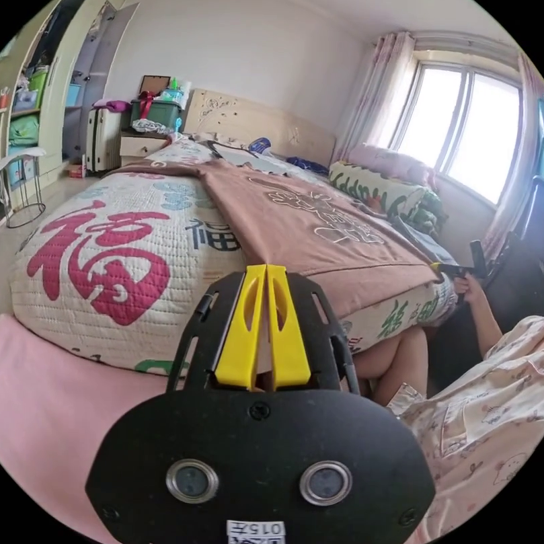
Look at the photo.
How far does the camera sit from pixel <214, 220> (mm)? 337mm
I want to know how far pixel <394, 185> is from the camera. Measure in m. 1.183m
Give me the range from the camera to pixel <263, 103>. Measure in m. 1.924m
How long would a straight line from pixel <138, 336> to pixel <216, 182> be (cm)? 45.0cm
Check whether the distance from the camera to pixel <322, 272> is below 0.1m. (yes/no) no
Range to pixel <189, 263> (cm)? 23.3cm
